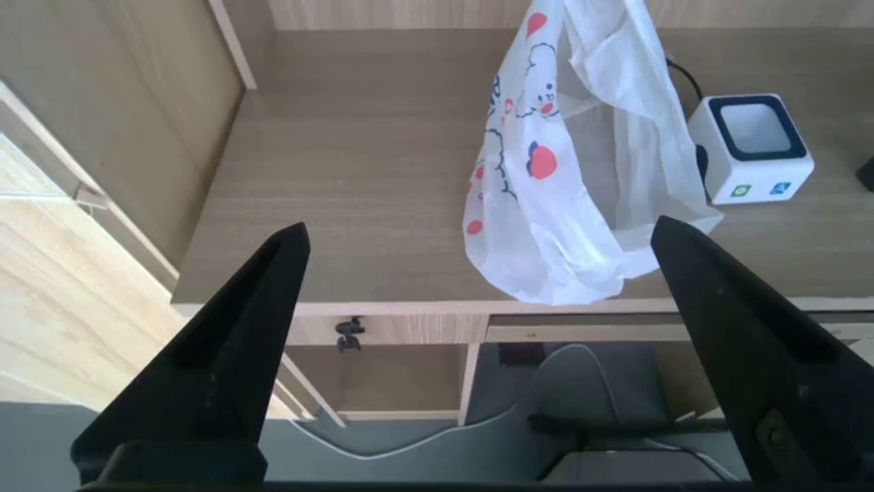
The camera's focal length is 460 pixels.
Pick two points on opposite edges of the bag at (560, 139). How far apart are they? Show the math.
Physical size ≈ 26.2 cm
Edges: (520, 26), (616, 294)
Size in pixels = √((616 - 520)² + (294 - 26)²) = 285 px
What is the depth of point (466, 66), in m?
0.659
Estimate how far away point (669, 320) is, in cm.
53.4
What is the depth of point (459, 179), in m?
0.536
